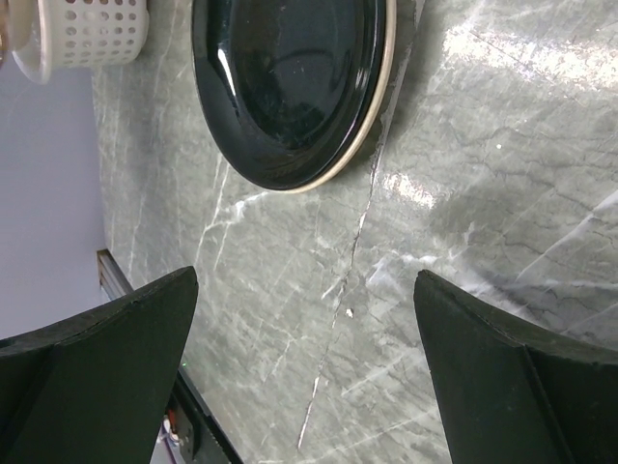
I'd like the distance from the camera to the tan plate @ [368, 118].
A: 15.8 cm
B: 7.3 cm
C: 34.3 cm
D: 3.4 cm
A
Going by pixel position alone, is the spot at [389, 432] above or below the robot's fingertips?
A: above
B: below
B
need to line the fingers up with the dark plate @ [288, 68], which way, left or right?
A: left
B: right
A
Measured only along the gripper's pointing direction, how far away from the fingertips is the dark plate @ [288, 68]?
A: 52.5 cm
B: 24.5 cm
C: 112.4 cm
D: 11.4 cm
D
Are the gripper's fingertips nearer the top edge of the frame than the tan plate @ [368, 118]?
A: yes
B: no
B
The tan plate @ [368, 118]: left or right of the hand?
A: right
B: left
A
